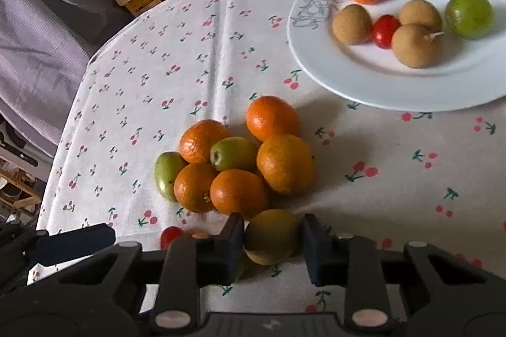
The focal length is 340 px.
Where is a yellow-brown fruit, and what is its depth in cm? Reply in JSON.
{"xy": [271, 243], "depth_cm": 13.5}
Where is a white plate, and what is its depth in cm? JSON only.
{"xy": [500, 93], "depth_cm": 14.7}
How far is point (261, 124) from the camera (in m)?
0.195
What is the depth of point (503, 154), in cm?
14.3
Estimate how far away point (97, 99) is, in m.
0.364
